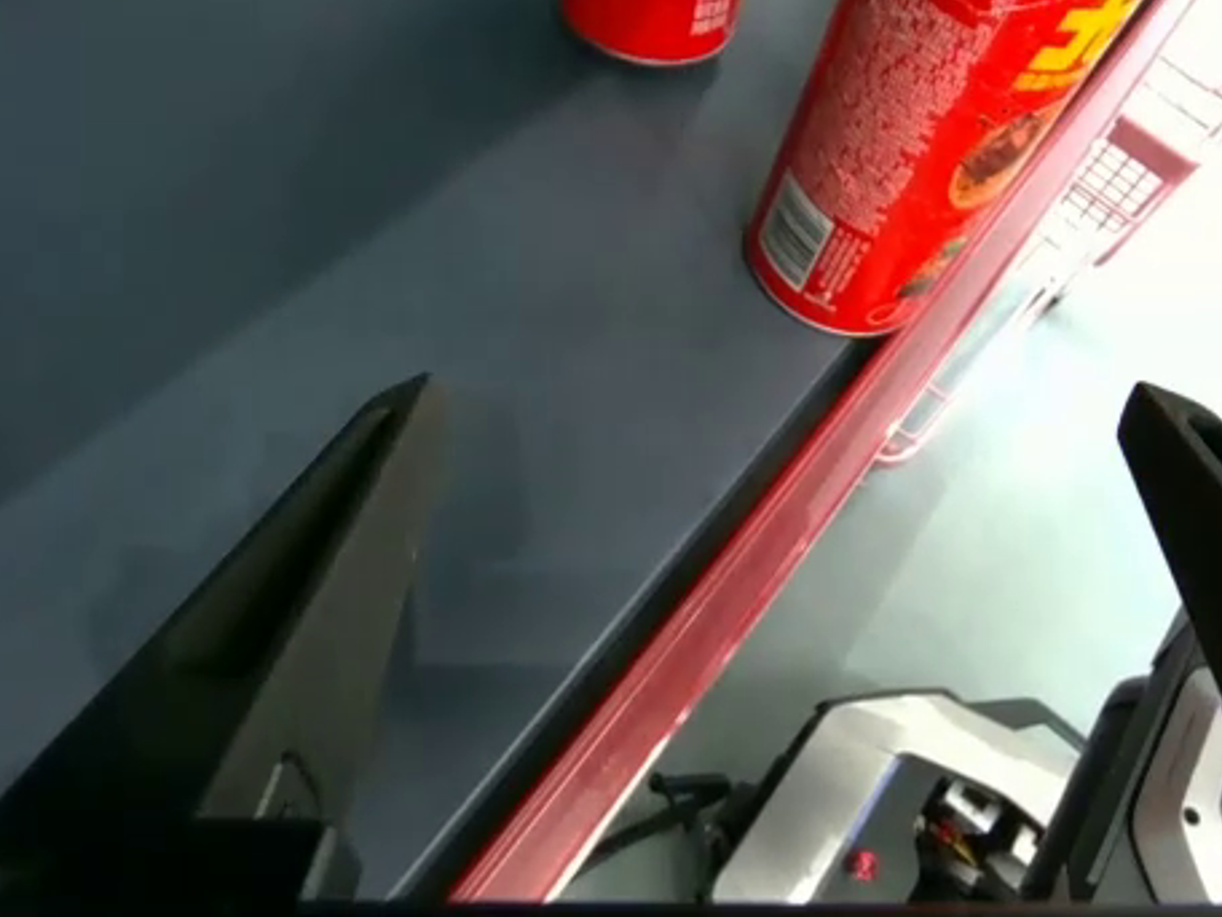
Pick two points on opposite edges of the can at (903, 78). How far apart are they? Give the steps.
Real size ≈ 6.3 cm
Opposite edges: (831, 28), (1025, 162)
Size in the image = √((1025 − 831)² + (162 − 28)²) = 236 px
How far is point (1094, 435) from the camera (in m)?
1.56
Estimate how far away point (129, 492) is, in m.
0.22
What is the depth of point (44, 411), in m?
0.23
